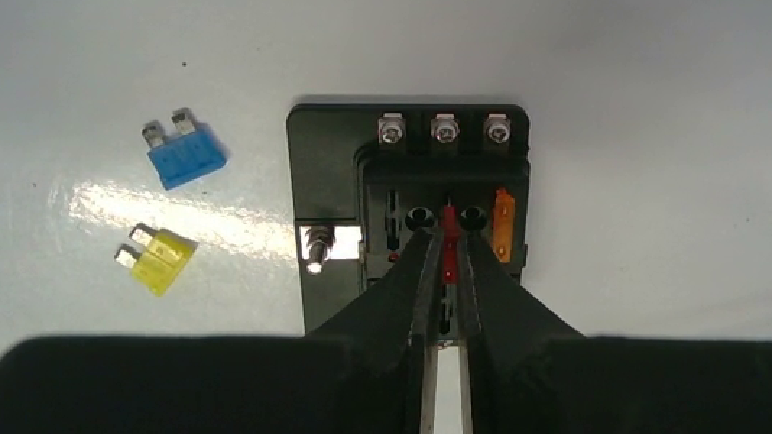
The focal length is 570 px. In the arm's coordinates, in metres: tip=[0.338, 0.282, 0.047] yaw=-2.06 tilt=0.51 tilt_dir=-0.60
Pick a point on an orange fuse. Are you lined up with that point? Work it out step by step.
Orange fuse: at (502, 224)
Going straight down, the gripper lands at: (436, 222)
Offset right in the picture ≈ 0.018 m
Offset up in the picture ≈ 0.000 m
Picture right, in the arm's axes = (cos(yaw), sin(yaw)) = (cos(-2.06), sin(-2.06)) = (-0.470, -0.883)
Picture up, in the arm's axes = (-sin(yaw), cos(yaw)) = (0.883, -0.470)
Move = offset right × picture right + offset up × picture up = 0.018 × (-0.470, -0.883) + 0.000 × (0.883, -0.470) = (-0.008, -0.016) m
Goal = tip + move = (0.338, 0.282) + (-0.008, -0.016) = (0.330, 0.266) m
Distance to move = √((-0.008)² + (-0.016)²) = 0.018 m
Lined up (within 0.02 m)? 0.018 < 0.02, so yes
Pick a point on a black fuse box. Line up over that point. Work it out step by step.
Black fuse box: at (334, 169)
Going straight down, the gripper lands at: (436, 222)
Offset right in the picture ≈ -0.029 m
Offset up in the picture ≈ 0.010 m
Picture right, in the arm's axes = (cos(yaw), sin(yaw)) = (cos(-2.06), sin(-2.06)) = (-0.470, -0.883)
Picture up, in the arm's axes = (-sin(yaw), cos(yaw)) = (0.883, -0.470)
Move = offset right × picture right + offset up × picture up = -0.029 × (-0.470, -0.883) + 0.010 × (0.883, -0.470) = (0.022, 0.021) m
Goal = tip + move = (0.338, 0.282) + (0.022, 0.021) = (0.360, 0.303) m
Distance to move = √(0.022² + 0.021²) = 0.030 m
Lined up to begin with (within 0.02 m)? 0.030 ≥ 0.02, so no
